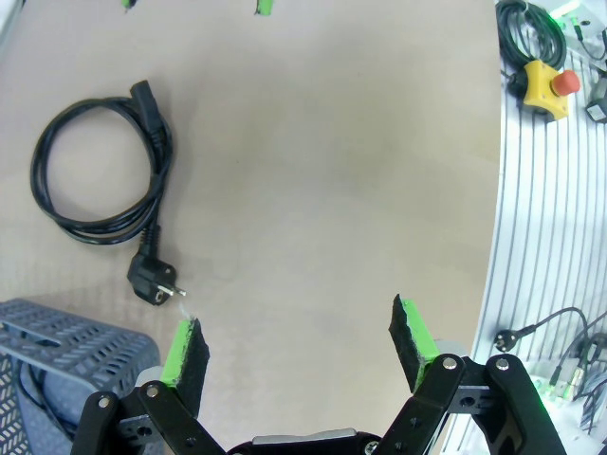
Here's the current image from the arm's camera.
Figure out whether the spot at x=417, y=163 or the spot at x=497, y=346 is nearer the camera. Pretty sure it's the spot at x=417, y=163.
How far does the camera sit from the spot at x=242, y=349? The camera is 298 mm from the spot at x=242, y=349.
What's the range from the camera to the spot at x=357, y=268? Estimated at 301 mm.
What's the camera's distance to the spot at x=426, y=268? 305 mm or so.
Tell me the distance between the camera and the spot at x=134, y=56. Approximately 281 mm.
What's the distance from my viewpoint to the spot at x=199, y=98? Somewhere near 287 mm.
